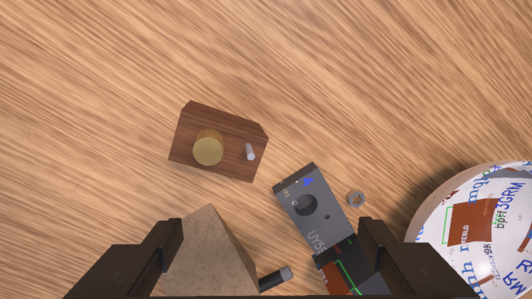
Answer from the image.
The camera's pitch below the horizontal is 72°.
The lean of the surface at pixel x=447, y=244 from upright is 90°.
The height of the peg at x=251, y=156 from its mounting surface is 24 mm.
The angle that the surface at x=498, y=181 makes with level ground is 32°.
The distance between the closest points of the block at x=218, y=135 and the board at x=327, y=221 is 37 mm.
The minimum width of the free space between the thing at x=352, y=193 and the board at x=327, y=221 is 9 mm.
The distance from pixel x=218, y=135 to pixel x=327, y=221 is 147 mm.
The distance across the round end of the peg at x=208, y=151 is 18 mm.
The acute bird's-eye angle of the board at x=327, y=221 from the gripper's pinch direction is 59°.
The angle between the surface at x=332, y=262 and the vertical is 0°.
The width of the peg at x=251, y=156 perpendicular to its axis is 5 mm.
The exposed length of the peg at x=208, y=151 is 24 mm.
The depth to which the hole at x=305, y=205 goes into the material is 15 mm.
